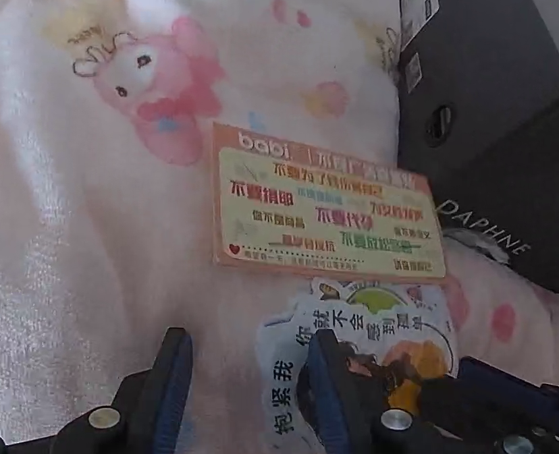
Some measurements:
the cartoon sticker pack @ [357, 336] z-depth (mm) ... 140
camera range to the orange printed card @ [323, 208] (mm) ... 150
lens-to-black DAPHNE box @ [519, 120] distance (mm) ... 141
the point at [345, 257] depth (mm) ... 148
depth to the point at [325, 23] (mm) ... 225
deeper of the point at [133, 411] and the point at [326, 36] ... point at [326, 36]
